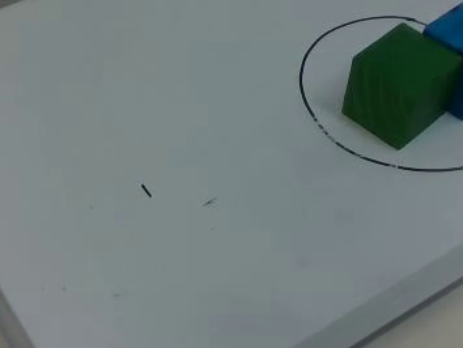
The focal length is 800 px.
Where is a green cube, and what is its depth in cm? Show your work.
Position in the image: (406, 76)
Endpoints: (372, 133), (426, 39)
Size in the image = √((426 − 372)² + (133 − 39)²) = 108 px
Real size ≈ 6.6 cm
Depth = focal length × real size / size in the image = 800 × 6.6 / 108 = 48.9 cm
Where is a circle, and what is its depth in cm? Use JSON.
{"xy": [453, 145], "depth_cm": 51.8}
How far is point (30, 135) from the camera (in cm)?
53.1
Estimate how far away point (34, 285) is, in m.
0.454
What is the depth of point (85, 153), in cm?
52.0
